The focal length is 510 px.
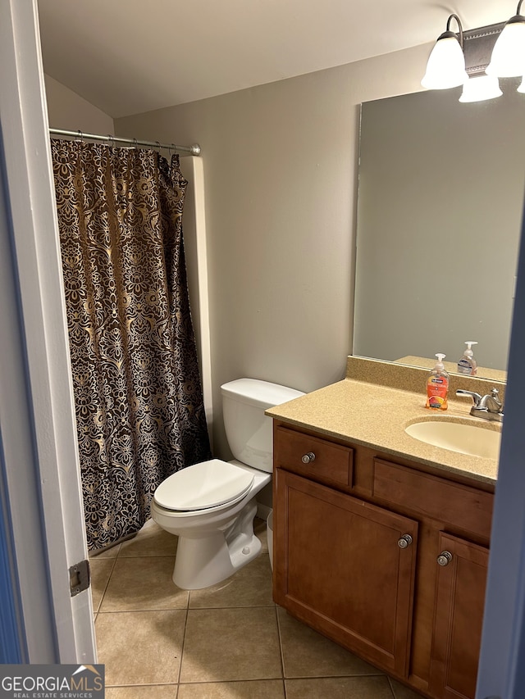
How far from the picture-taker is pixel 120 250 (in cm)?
238

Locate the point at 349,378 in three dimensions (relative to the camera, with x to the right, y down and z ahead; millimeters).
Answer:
(374, 123, 2186)

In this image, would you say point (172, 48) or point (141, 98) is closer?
point (172, 48)

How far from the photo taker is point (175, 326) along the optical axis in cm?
265

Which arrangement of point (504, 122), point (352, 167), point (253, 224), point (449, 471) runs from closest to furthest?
point (449, 471) < point (504, 122) < point (352, 167) < point (253, 224)

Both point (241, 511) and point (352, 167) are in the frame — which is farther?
point (241, 511)

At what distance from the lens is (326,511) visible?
171cm

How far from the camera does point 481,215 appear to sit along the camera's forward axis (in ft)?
5.84

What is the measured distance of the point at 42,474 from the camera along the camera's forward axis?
0.81m

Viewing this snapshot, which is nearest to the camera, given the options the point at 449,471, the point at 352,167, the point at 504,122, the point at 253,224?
the point at 449,471

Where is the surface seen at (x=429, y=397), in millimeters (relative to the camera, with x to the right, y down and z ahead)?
(600, 174, 1832)

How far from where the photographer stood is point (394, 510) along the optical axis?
1.55 meters

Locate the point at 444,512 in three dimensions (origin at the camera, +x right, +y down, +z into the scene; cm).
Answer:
(51, 46, 143)

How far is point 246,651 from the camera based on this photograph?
1.88 metres

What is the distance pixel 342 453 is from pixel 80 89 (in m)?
2.37

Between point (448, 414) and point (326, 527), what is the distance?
0.57 meters

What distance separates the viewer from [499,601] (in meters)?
0.48

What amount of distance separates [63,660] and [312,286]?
1.71 metres

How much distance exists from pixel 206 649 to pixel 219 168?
2112 millimetres

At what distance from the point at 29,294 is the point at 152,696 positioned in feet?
5.07

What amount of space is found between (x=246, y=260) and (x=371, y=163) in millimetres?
780

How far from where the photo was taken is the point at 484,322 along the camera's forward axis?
182 cm

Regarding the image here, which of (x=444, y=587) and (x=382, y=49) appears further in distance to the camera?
(x=382, y=49)
